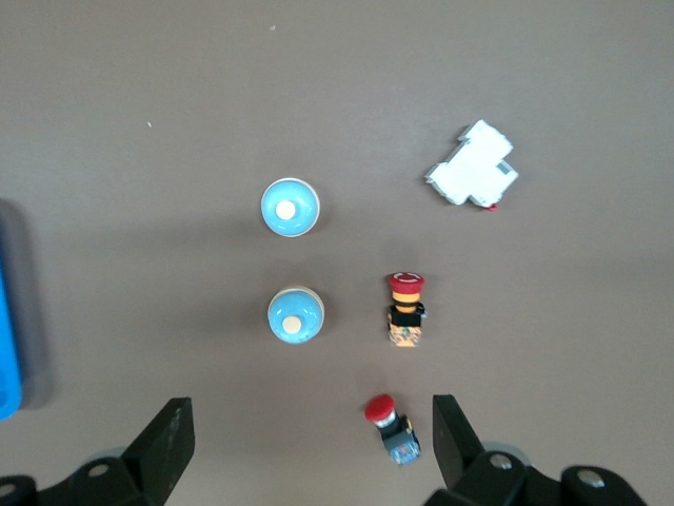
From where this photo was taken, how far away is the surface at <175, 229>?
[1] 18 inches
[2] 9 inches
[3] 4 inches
1

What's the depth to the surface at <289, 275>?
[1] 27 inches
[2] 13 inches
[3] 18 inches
3

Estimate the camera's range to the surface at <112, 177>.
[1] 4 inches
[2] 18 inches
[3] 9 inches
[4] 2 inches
2

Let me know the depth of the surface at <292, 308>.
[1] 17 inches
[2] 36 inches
1

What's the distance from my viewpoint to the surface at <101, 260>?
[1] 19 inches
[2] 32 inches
1

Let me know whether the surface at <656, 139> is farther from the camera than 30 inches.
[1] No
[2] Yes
1

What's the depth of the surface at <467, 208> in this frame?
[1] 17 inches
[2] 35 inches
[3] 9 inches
1

